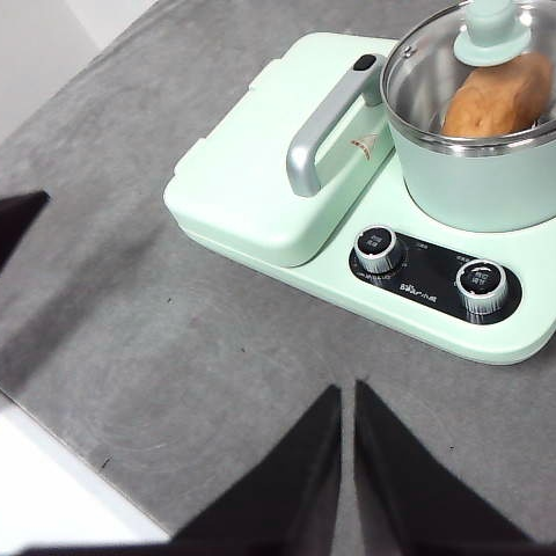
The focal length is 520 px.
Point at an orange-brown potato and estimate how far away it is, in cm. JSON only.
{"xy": [498, 96], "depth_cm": 35.1}
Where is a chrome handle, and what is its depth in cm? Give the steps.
Pixel: (324, 127)
Opposite edges: (291, 185), (381, 54)
Size in pixels = √((381 - 291)² + (185 - 54)²) = 159 px
Real size ≈ 13.3 cm
Distance = focal length × real size / size in pixels = 520 × 13.3 / 159 = 43.5 cm
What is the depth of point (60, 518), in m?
0.417
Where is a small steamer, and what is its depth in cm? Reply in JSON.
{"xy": [498, 174], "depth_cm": 33.8}
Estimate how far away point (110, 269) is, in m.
0.566
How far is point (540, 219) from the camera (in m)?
0.375
